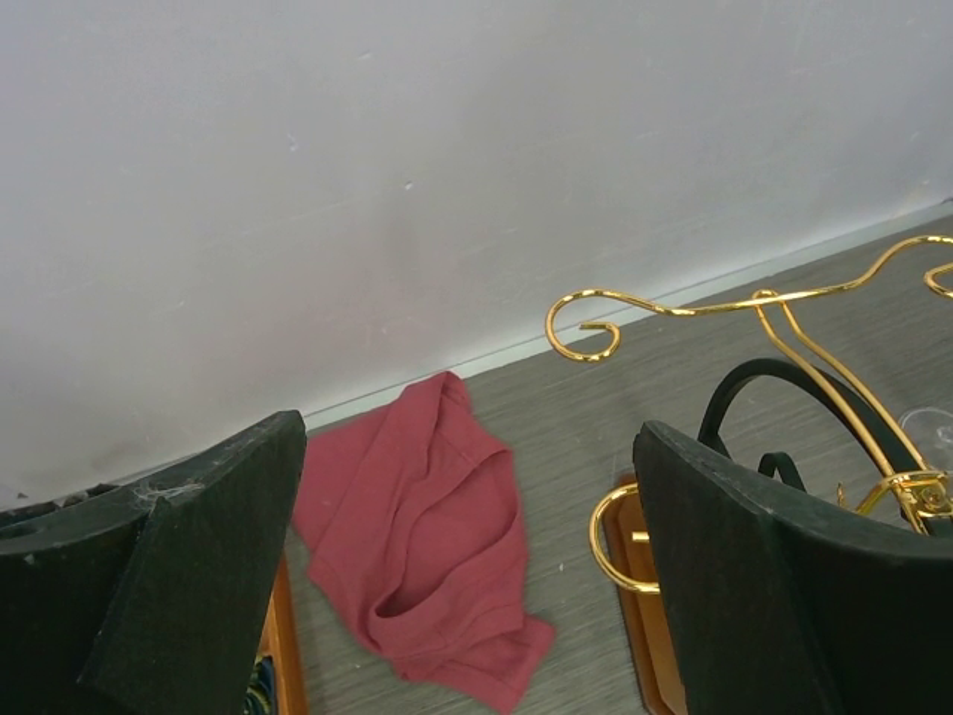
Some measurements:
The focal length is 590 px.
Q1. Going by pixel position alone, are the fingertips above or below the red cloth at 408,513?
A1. In the picture, the fingertips are above the red cloth at 408,513.

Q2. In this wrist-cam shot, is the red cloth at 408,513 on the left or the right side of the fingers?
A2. Hmm, left.

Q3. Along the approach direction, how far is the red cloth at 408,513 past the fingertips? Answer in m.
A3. It's 0.137 m.

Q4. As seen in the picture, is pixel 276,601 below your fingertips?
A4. Yes.

